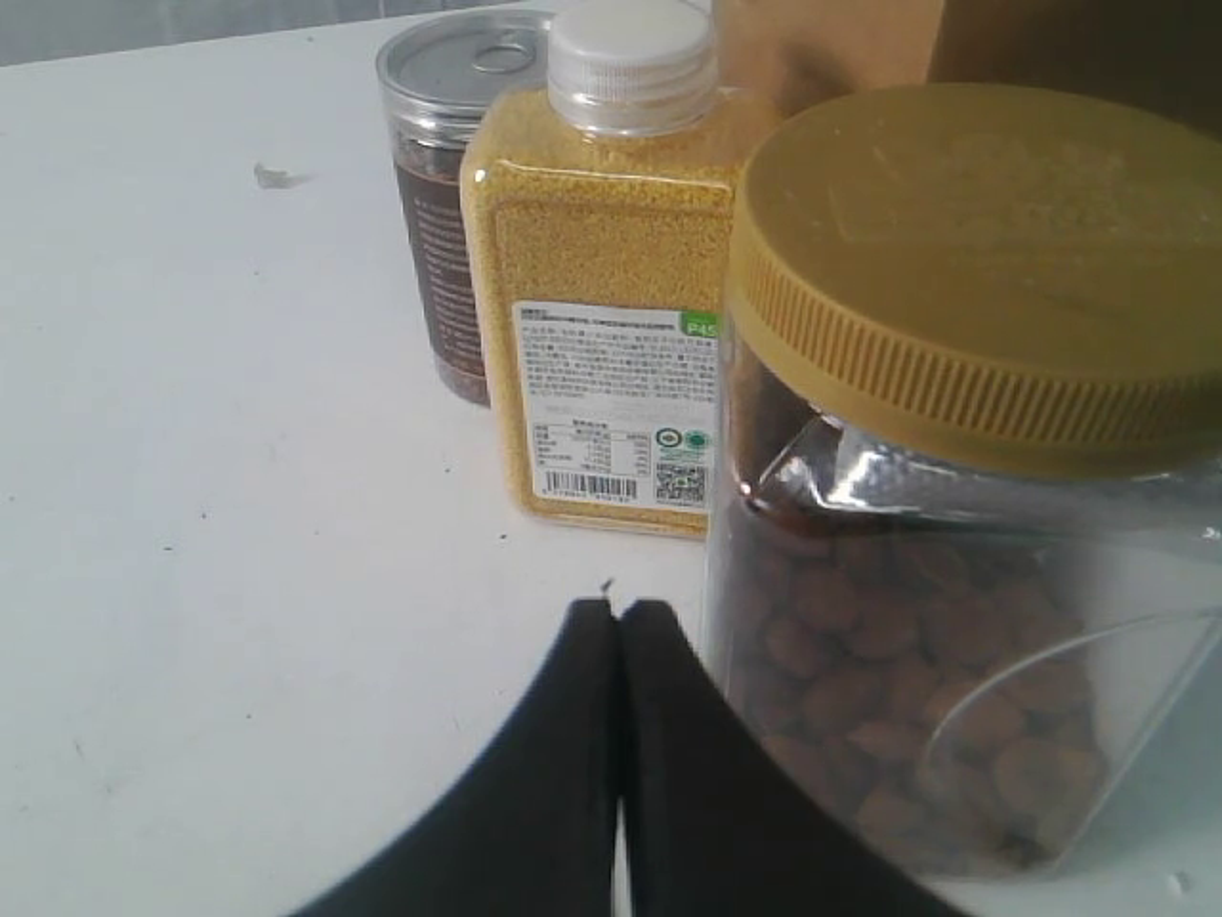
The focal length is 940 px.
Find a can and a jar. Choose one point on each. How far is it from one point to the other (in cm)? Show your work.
Can: pixel (438, 211), depth ~ 29.9 cm
Jar: pixel (955, 574), depth ~ 15.3 cm
Offset across the image ~ 14.3 cm
Depth offset = 29.9 - 15.3 = 14.6 cm
Total distance = sqrt(offset across the image**2 + depth offset**2) = sqrt(14.3**2 + 14.6**2) = 20.4 cm
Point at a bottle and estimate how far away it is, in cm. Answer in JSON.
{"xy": [602, 325], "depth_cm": 24.5}
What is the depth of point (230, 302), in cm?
41.4
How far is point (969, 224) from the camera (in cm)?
14.7
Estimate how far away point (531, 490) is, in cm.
29.8
